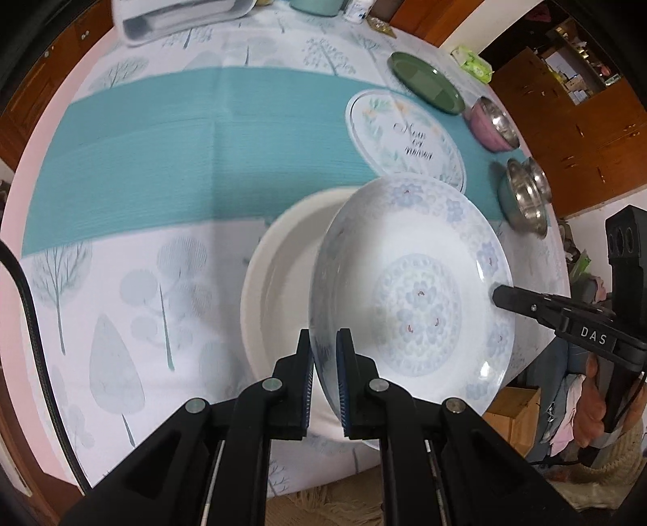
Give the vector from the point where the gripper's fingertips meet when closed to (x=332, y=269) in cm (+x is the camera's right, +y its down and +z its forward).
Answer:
(0.6, -3.7, 0.0)

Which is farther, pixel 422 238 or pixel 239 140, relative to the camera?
pixel 239 140

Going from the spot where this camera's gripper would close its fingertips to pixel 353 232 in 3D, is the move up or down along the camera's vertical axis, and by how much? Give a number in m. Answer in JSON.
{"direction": "up", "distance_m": 0.059}

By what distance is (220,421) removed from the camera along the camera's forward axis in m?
0.064

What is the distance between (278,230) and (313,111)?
16.9 cm

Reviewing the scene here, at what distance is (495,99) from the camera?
51.2 centimetres

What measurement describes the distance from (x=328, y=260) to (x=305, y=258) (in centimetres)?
8.7

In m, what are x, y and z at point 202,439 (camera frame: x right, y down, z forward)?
(-0.034, 0.048, 0.054)

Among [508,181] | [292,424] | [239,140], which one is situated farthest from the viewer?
[508,181]

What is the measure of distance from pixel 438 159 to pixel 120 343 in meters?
0.427

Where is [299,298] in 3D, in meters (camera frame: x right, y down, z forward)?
(-0.018, 0.020, 0.204)

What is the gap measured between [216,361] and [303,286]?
9.4cm

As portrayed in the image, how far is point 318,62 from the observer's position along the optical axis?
271 mm

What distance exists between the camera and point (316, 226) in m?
0.205

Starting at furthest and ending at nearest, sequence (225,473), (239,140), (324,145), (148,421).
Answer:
(324,145) > (239,140) > (148,421) > (225,473)

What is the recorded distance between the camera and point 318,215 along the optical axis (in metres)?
0.204

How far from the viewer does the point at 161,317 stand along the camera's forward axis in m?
0.165

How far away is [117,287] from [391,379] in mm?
220

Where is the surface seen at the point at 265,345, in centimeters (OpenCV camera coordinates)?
(-4.1, 5.1, 17.1)

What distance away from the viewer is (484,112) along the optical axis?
301mm

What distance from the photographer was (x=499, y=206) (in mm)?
340

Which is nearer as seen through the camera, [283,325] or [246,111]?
[283,325]

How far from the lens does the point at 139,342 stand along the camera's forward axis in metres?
0.154

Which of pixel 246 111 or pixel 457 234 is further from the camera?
pixel 246 111

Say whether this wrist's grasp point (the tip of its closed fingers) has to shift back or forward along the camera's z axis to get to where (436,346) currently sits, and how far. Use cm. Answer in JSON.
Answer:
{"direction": "forward", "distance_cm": 2.5}

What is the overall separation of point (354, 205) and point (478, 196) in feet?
1.014

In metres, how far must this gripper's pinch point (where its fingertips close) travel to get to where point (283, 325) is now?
0.067
